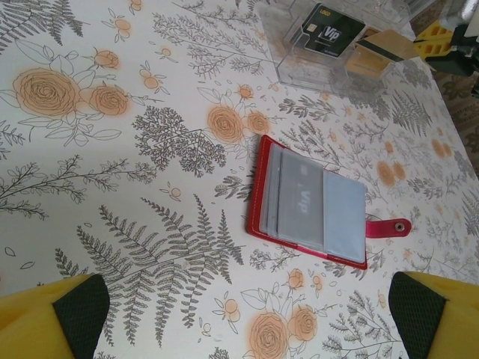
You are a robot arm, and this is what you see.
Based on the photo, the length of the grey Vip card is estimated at 9.4 centimeters.
